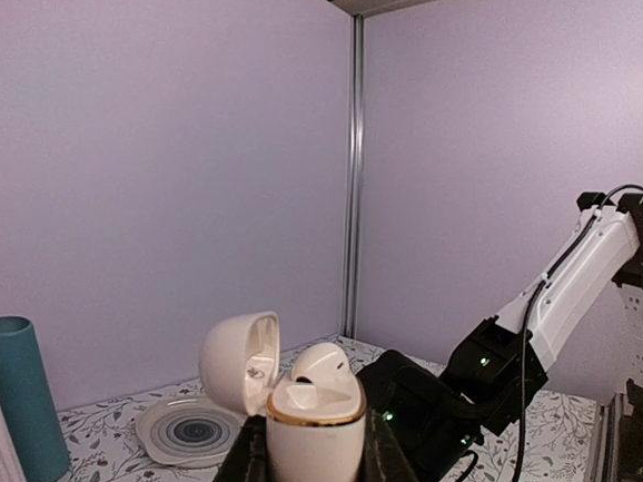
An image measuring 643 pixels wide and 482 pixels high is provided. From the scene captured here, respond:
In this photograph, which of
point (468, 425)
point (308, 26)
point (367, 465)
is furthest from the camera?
point (308, 26)

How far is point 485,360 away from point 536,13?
0.80 metres

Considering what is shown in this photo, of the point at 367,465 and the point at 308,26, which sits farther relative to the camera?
the point at 308,26

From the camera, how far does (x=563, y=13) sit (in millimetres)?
620

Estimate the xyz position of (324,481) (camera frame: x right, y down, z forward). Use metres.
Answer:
(0.001, 0.047, 0.065)

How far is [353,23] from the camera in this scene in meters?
1.00

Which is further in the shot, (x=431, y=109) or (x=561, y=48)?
(x=431, y=109)

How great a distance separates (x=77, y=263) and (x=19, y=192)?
0.15 meters

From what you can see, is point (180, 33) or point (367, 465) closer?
point (367, 465)

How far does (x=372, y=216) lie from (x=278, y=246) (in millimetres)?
293

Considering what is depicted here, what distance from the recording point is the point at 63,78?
475 millimetres

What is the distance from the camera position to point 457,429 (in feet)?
0.92

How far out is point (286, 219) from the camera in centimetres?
88.4

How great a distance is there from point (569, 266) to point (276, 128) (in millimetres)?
682

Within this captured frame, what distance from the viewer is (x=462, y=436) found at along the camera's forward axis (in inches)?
11.01

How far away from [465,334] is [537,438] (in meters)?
0.36

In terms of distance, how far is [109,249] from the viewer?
0.58 meters

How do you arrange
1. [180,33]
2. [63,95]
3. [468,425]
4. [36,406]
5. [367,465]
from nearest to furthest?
[367,465] < [468,425] < [36,406] < [63,95] < [180,33]

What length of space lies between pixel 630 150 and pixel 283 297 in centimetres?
84.4

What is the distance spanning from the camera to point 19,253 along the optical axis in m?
0.46

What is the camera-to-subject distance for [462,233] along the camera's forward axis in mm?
849

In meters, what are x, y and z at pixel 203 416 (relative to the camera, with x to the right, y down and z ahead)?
(-0.195, 0.292, 0.563)

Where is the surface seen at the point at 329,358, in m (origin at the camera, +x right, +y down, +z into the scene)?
(0.002, 0.030, 0.094)
